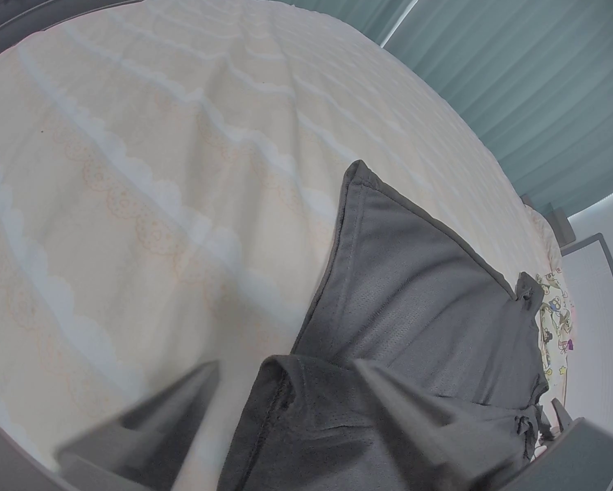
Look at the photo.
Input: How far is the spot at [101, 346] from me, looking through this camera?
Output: 6.2 cm
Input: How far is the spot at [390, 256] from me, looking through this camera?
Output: 15.4 cm
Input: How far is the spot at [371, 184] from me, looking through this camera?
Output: 17.3 cm
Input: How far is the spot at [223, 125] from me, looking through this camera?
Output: 14.1 cm
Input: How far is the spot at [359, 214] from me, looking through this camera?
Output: 15.5 cm
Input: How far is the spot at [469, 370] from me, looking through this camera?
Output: 15.2 cm
